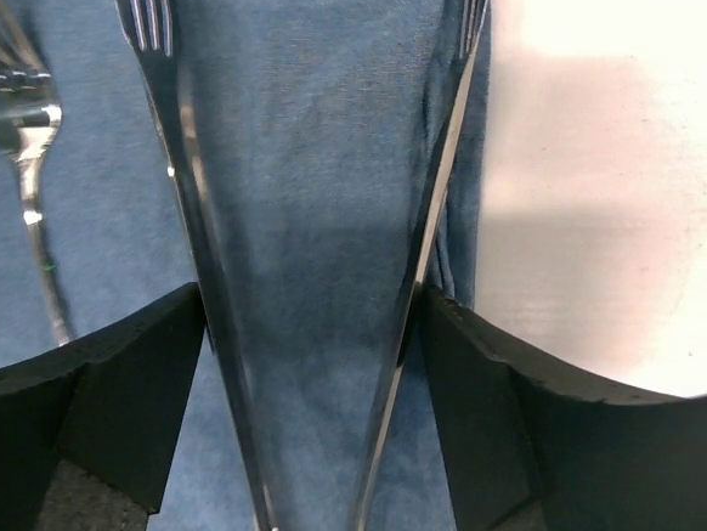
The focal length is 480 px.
Query: left or right: the metal utensil @ [15, 84] position relative to gripper in the image?
Result: left
Query: Using the metal utensil @ [15, 84] as the anchor, say whether the blue cloth @ [320, 47] is right or left of it in the image.
Result: right
Query: So if the arm pushes the gripper 4.2 inches forward, do the fingertips end up past the blue cloth @ [320, 47] or not? Yes or no?
Result: Yes
